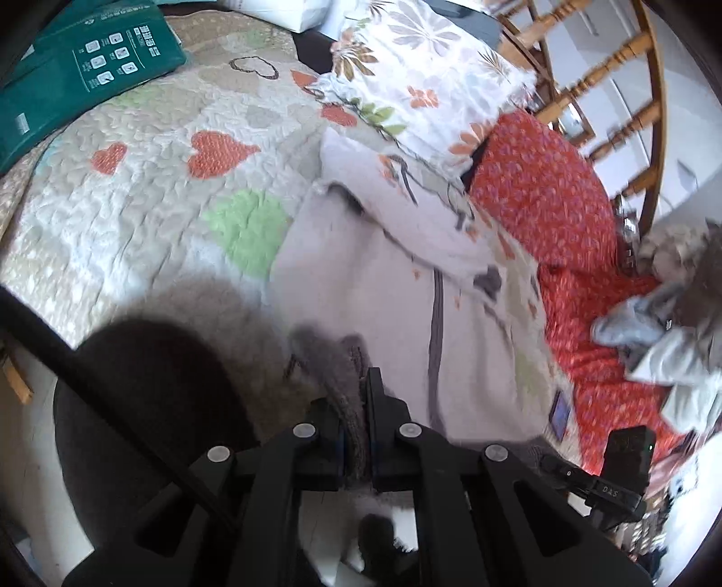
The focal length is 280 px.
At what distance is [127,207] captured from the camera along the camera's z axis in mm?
180

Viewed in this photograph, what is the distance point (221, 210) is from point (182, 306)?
108mm

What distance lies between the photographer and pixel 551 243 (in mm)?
776

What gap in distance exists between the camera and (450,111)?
49.6 cm

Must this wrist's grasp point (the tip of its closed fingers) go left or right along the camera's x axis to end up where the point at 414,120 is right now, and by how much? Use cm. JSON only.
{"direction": "right", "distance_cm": 12.6}

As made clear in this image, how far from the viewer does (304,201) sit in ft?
1.048

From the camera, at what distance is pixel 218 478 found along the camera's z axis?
0.179 ft

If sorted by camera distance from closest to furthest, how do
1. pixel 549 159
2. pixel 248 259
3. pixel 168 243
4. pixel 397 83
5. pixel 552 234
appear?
pixel 168 243, pixel 248 259, pixel 397 83, pixel 549 159, pixel 552 234

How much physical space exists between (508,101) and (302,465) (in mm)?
770

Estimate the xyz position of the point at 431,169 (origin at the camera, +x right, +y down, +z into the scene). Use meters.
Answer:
(0.174, -0.320, 0.595)

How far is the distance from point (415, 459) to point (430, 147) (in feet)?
2.110

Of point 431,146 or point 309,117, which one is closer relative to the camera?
point 309,117

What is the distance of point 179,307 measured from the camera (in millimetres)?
190

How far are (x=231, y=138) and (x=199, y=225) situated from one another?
0.514ft

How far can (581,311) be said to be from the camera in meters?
0.764

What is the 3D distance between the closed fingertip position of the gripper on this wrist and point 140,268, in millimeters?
202

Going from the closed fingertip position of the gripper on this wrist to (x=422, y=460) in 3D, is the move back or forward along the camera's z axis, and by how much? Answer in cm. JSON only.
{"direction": "back", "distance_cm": 6.4}

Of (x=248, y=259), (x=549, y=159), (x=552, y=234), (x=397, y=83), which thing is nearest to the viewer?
(x=248, y=259)

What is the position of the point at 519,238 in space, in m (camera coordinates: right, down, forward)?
(0.543, -0.218, 0.808)

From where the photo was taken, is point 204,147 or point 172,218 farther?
point 204,147

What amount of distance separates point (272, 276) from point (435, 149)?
1.691 ft

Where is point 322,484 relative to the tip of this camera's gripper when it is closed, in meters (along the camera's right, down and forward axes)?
(-0.010, 0.018, -0.062)

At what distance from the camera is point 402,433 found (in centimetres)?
7.9

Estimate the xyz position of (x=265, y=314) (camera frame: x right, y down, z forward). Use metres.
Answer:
(-0.082, 0.010, 0.236)

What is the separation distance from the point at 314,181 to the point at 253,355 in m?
0.248

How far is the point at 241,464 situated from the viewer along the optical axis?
0.064m

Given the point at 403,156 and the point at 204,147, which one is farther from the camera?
the point at 403,156
